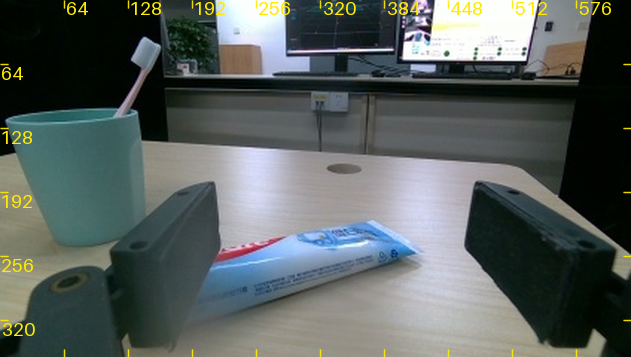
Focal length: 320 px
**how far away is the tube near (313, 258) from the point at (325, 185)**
My estimate is 19.5 cm.

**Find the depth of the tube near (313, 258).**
Maybe 20.5 cm.

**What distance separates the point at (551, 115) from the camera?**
131.9 cm from the camera.

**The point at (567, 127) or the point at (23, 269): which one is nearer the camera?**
The point at (23, 269).

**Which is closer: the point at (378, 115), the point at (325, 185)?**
Should be the point at (325, 185).

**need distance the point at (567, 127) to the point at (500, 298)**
approx 148.3 cm

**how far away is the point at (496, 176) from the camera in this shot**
It's 43.1 cm away.

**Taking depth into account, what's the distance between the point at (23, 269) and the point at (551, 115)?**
approx 163.9 cm

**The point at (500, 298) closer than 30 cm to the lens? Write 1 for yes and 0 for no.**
1

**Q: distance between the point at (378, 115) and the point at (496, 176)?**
Estimated: 108.5 cm.

